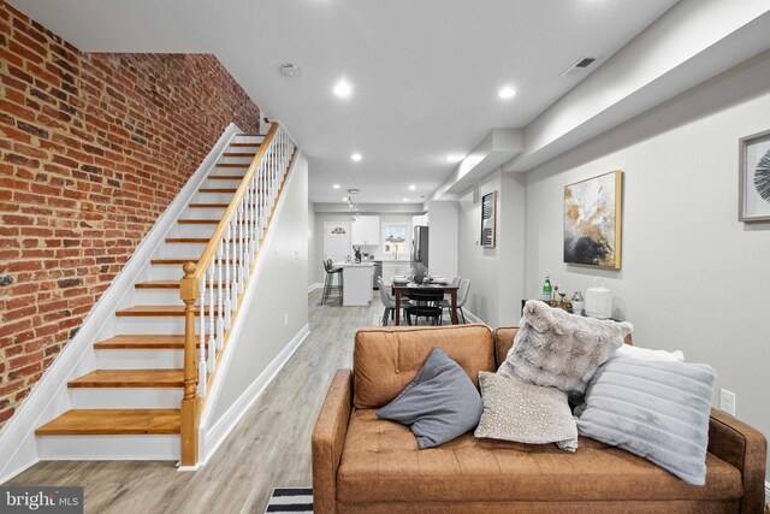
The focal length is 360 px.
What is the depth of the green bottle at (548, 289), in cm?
370.3
